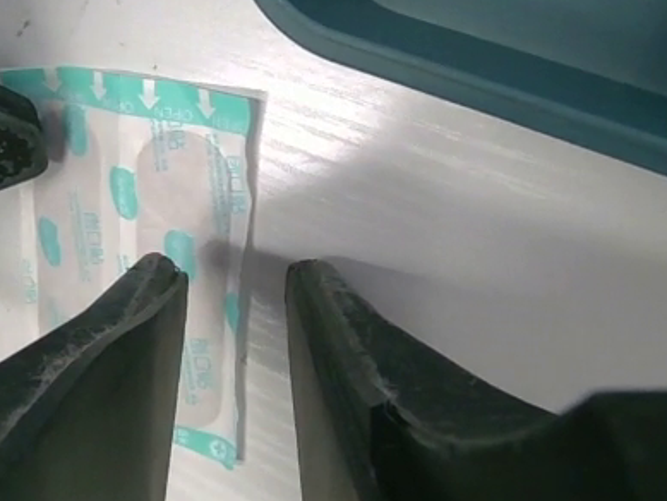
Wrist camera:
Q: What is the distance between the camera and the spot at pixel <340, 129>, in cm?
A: Approx. 14.0 cm.
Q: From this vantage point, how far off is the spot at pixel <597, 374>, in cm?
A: Approx. 13.7 cm.
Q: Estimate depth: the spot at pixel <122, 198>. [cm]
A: Approx. 16.4 cm.
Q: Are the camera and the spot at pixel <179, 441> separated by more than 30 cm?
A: No.
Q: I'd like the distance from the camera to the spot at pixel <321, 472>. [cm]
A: Approx. 10.7 cm.
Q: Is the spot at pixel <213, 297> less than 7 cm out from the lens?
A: No.
